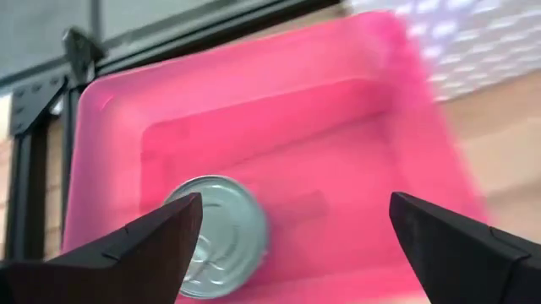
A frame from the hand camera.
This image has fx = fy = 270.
sideways offset the small silver can located at (x=218, y=236) vs gripper
A rough figure will do.
=> left: 0.05 m
sideways offset the white basket located at (x=473, y=34) vs gripper
A rough figure will do.
=> right: 0.10 m
sideways offset the pink bin located at (x=355, y=110) vs gripper
A rough figure will do.
=> right: 0.06 m
remaining gripper advance to the small silver can located at (x=218, y=236)? A rough figure will do.
=> ~0.07 m
quick one: wrist camera frame, up or down for the fingers to point at the small silver can located at (x=218, y=236)
=> down
Would the white basket located at (x=473, y=34) remain out ahead of the end effector after it moves 0.04 m forward?
=> yes
up or down in the picture so the gripper points at the white basket located at (x=473, y=34)
=> up
